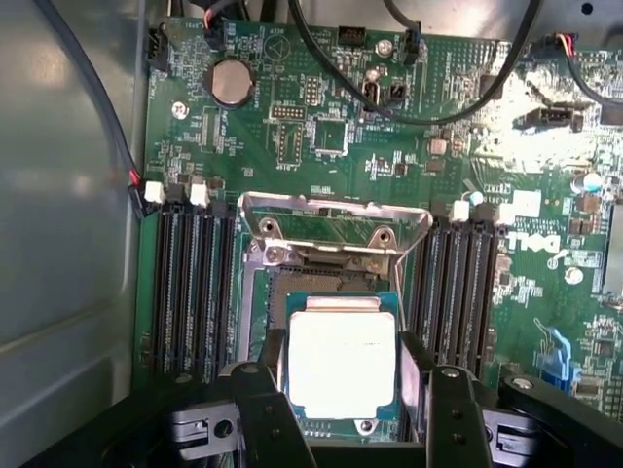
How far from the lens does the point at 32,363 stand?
0.418ft

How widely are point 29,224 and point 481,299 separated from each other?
0.613 feet

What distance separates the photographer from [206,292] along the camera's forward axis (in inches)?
7.42

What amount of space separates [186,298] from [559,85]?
0.682 feet

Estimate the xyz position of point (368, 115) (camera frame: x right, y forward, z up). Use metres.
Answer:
(0.027, 0.181, 0.058)

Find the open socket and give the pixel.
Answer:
(313,278)

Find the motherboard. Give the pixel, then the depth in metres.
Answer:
(389, 146), 0.185 metres

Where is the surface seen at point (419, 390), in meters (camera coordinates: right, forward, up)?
(0.032, 0.113, -0.045)

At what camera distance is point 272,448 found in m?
0.07

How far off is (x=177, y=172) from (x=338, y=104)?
0.09 meters

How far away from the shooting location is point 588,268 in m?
0.19

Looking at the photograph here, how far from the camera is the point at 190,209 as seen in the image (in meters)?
0.18

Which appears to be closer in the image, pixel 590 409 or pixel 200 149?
pixel 590 409

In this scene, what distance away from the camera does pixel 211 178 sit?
0.19 metres

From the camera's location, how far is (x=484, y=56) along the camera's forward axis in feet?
0.59

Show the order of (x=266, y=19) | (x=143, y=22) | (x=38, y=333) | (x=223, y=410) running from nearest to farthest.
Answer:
1. (x=223, y=410)
2. (x=38, y=333)
3. (x=143, y=22)
4. (x=266, y=19)

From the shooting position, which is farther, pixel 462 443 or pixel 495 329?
pixel 495 329

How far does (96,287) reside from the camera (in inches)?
6.37

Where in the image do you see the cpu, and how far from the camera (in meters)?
(341, 356), 0.139 meters

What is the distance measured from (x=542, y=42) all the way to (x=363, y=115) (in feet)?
0.28
